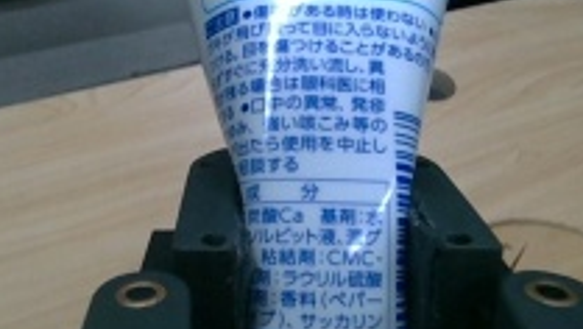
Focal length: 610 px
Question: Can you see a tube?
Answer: yep

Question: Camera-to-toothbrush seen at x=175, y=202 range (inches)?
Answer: No toothbrush in view, so I can't say.

